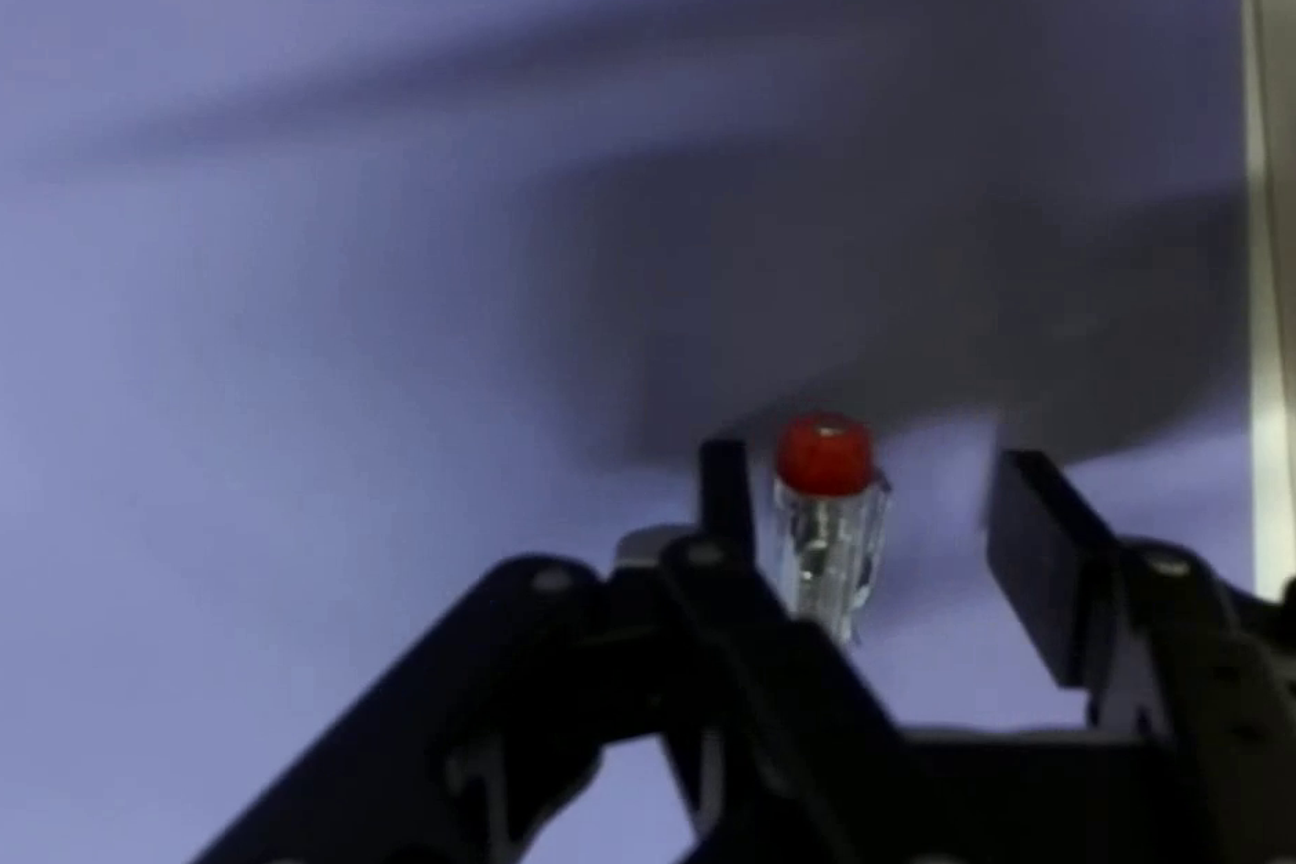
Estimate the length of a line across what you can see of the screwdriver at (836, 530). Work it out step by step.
Physical size: about 1.8 cm
Edges: (785, 528), (884, 533)
Size in pixels = sqrt((884 - 785)^2 + (533 - 528)^2) = 99 px
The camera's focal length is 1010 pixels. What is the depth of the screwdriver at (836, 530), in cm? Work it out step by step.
Distance from the camera = focal length * physical size / size in pixels = 1010 * 1.8 / 99 = 18.4 cm
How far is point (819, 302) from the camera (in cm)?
16.3
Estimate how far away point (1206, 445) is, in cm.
18.0
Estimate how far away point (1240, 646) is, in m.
0.101
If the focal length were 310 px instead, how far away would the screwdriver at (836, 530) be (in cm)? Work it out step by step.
Distance from the camera = focal length * physical size / size in pixels = 310 * 1.8 / 99 = 5.6 cm
